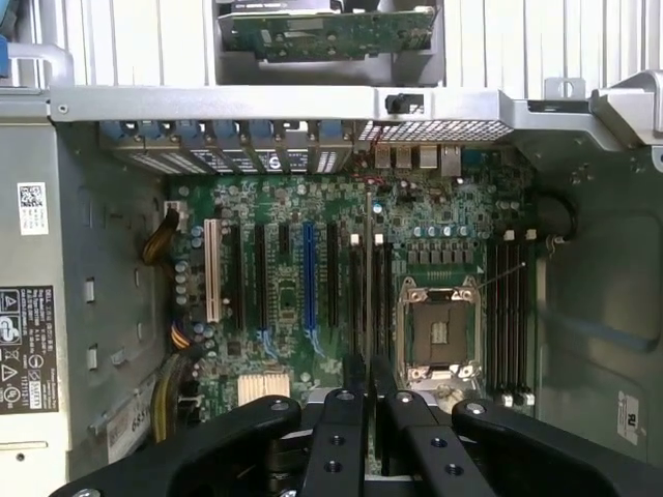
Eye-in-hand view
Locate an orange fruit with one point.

I can't see the orange fruit here.

What is the Euclidean distance between the surface at (300,122) and the surface at (31,440), in centimetres? Reply in plain English.

The distance from the surface at (300,122) to the surface at (31,440) is 21.6cm.

In this picture, how far from the camera is the processor socket, in centimetres? Reply in plain English.

Seen from the camera, the processor socket lies at a depth of 36.9cm.

